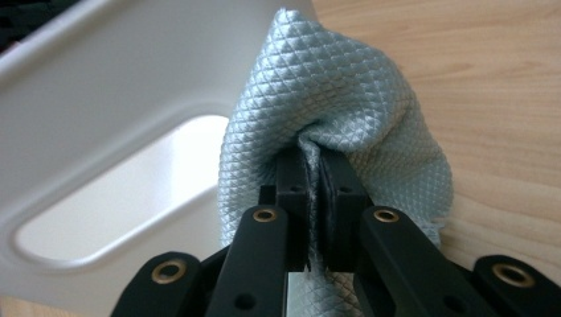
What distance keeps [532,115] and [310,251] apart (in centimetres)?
16.1

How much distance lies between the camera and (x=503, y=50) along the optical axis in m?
0.203

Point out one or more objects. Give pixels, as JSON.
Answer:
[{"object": "recessed handle", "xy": [125, 198]}]

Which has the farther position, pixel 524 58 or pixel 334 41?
pixel 524 58

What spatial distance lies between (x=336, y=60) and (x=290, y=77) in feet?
0.048

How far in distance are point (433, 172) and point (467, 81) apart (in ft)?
0.395

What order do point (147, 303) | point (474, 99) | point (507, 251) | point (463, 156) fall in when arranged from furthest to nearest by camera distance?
point (474, 99), point (463, 156), point (507, 251), point (147, 303)

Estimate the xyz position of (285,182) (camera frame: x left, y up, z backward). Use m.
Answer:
(-0.001, -0.007, -0.082)

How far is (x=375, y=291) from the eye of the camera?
71mm

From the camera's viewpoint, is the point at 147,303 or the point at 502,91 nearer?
the point at 147,303

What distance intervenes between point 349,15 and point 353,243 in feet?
1.120

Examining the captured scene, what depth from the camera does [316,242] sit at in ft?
0.290

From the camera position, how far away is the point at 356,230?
7.7 centimetres

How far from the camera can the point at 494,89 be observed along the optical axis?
185mm

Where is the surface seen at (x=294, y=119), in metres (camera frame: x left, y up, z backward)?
(-0.005, 0.012, -0.093)

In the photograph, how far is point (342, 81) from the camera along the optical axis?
87 millimetres

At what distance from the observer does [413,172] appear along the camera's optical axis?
0.117 m

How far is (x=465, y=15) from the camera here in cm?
25.0
